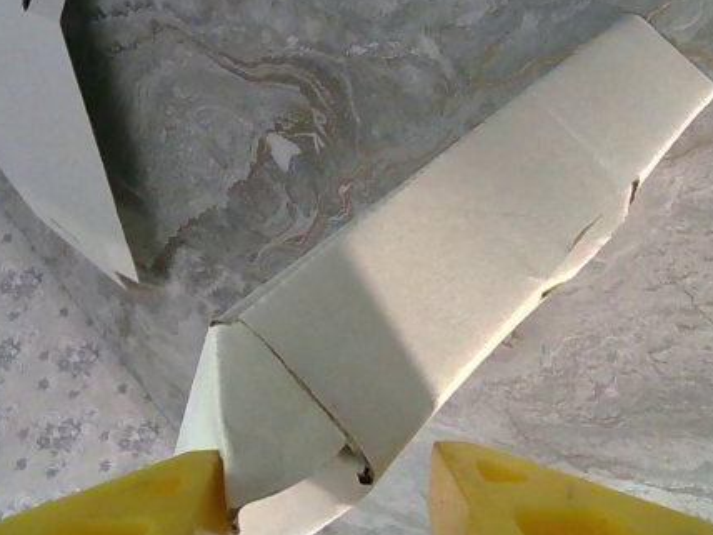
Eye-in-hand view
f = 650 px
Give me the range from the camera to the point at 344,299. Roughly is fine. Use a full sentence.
From the look of it, the point at 344,299 is 10 centimeters from the camera.
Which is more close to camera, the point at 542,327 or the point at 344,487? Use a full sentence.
In this photo, of the point at 542,327 and the point at 344,487, the one closer to the camera is the point at 344,487.
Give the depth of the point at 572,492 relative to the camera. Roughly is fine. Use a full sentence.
The point at 572,492 appears at a camera distance of 8 centimeters.
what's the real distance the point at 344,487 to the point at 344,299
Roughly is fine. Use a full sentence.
The point at 344,487 and the point at 344,299 are 3 centimeters apart.
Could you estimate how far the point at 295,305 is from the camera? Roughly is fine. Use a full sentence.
Seen from the camera, the point at 295,305 lies at a depth of 10 centimeters.
